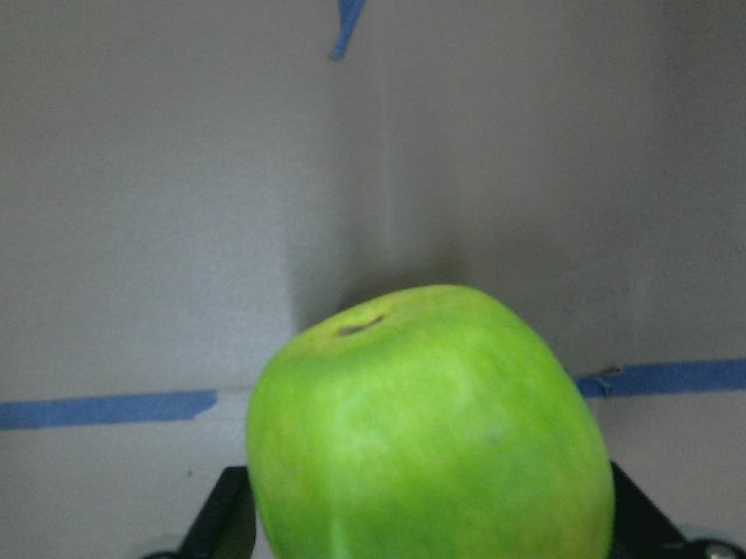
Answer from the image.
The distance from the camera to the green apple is 12 cm.
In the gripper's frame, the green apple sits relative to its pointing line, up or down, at 3 cm up.
